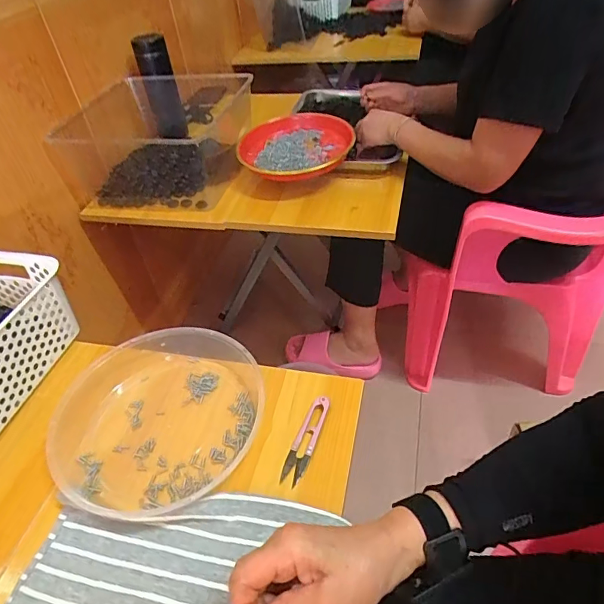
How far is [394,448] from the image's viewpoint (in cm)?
106.1

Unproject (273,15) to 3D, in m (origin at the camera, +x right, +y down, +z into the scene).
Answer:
(-0.094, -0.947, 1.528)

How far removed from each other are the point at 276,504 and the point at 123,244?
0.778 metres

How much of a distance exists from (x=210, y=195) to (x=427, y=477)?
2.486 feet

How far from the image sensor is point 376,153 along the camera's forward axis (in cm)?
95.8

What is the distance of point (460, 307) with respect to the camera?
1191 millimetres

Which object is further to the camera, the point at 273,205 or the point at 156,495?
the point at 273,205

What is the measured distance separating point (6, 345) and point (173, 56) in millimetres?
1026

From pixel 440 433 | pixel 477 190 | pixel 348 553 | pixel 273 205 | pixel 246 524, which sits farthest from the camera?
pixel 440 433

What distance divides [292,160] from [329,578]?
725 millimetres

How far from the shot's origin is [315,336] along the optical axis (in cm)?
115.9

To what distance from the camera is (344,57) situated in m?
1.540

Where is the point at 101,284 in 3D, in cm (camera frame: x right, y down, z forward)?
(-42.9, -3.8, 98.8)

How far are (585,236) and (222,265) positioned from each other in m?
1.052

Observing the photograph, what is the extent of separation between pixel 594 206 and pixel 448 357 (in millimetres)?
601

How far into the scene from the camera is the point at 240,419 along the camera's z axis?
0.521m

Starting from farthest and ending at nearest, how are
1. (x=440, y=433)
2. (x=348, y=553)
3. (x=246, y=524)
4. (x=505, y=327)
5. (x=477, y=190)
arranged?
(x=505, y=327), (x=440, y=433), (x=477, y=190), (x=246, y=524), (x=348, y=553)

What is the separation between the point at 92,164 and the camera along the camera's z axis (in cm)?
92.9

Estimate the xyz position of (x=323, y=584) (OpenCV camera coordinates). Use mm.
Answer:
(14, 187, 307)

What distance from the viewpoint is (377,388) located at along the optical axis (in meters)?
1.126

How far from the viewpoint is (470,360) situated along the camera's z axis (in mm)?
1325

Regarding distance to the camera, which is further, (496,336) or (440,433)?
(496,336)

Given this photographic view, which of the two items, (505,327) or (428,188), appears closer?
(428,188)
